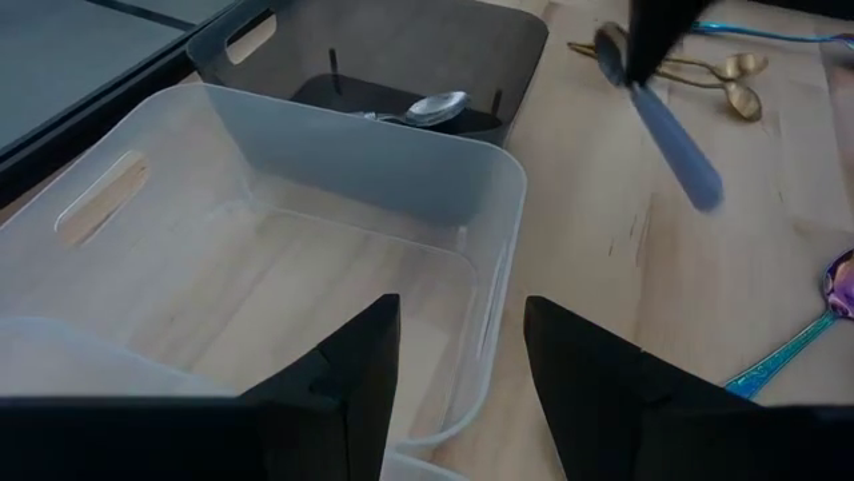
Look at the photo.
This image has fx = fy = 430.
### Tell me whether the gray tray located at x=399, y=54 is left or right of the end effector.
left

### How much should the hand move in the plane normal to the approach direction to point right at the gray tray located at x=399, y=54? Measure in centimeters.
3.6 cm to the left and 8.1 cm up

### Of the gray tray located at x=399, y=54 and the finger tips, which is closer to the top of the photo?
the gray tray located at x=399, y=54

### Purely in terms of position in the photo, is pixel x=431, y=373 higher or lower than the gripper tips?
lower

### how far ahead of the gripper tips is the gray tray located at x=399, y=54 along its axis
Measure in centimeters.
28.0 cm

